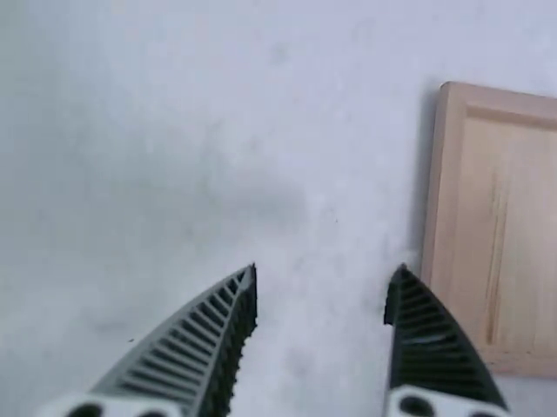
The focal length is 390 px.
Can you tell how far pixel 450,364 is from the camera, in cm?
Close to 8.7 cm.

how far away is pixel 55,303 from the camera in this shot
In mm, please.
I'd say 152 mm.

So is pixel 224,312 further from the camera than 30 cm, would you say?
No.

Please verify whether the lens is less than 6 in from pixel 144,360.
Yes.

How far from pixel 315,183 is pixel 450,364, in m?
It's about 0.088 m.

